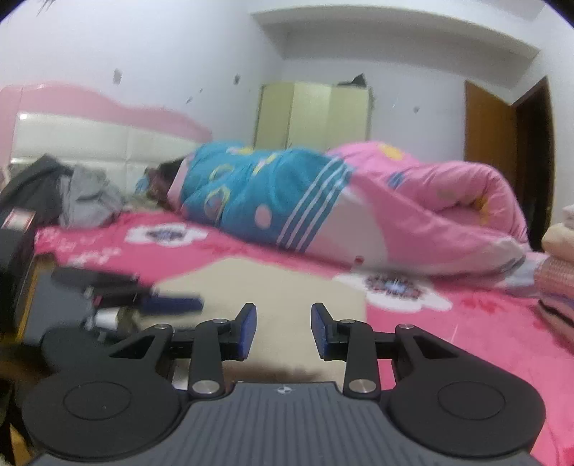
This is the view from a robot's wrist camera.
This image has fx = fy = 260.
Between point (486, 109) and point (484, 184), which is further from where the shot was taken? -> point (486, 109)
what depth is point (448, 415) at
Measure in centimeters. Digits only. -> 3.9
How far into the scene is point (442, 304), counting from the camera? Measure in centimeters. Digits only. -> 44.5
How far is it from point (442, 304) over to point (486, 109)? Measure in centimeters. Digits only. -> 281.9
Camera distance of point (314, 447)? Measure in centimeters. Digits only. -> 3.7
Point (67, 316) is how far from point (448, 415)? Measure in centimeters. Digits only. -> 21.7
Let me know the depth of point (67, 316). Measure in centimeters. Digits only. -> 14.1
